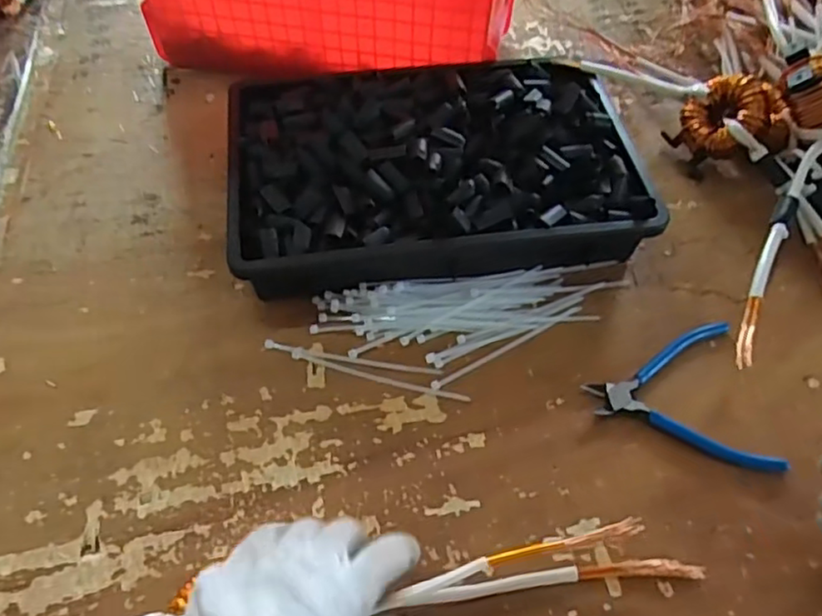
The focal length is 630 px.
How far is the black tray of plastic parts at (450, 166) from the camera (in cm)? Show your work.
Edges: (227, 197), (642, 161)
Real span across the line of sight ≈ 39.0 cm
Apparent span = √((642 - 227)² + (197 - 161)²) = 417 px
Distance = focal length × real span / apparent span = 630 × 39.0 / 417 = 58.9 cm
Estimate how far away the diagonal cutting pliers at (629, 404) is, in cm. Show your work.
Edges: (707, 323), (773, 472)
Real span across the line of sight ≈ 12.8 cm
Apparent span = √((773 - 707)² + (472 - 323)²) = 163 px
Distance = focal length × real span / apparent span = 630 × 12.8 / 163 = 49.5 cm
